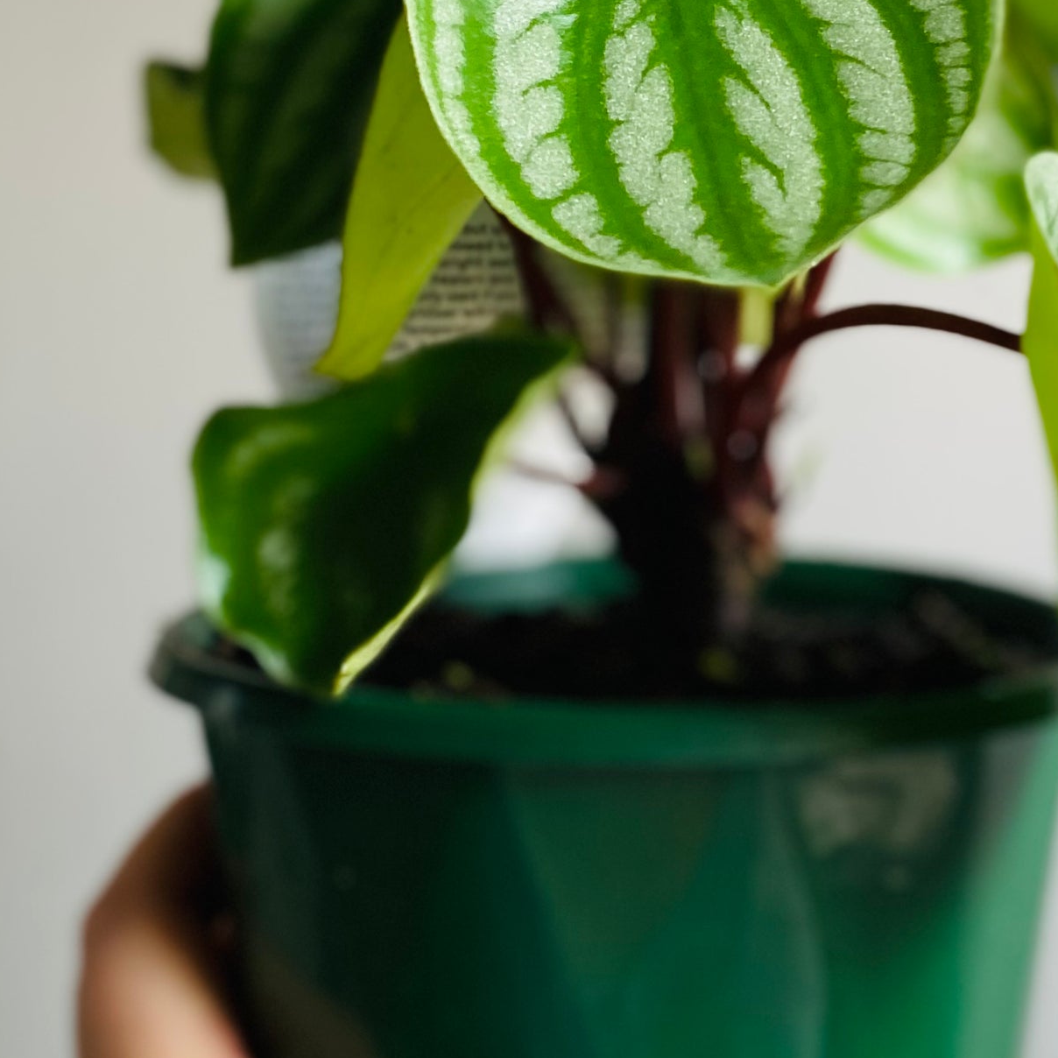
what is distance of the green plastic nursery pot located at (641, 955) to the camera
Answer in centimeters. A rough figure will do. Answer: 33
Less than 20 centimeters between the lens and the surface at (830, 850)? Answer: no
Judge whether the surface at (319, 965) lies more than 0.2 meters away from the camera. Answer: yes
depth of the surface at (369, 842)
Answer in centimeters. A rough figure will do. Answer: 33
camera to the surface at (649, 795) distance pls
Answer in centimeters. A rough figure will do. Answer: 32
